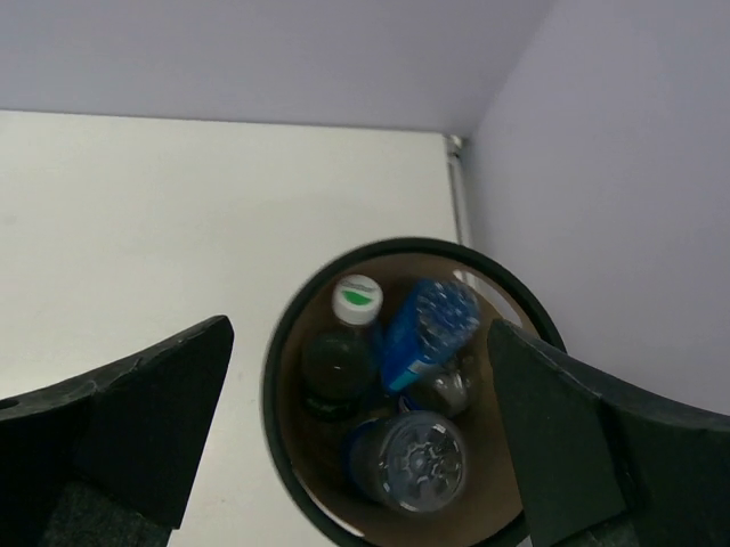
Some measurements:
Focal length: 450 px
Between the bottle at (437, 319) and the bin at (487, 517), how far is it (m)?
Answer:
The distance of the bin at (487, 517) from the bottle at (437, 319) is about 0.13 m.
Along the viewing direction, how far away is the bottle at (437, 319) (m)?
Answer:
From the viewpoint of this photo, the bottle at (437, 319) is 0.32 m away.
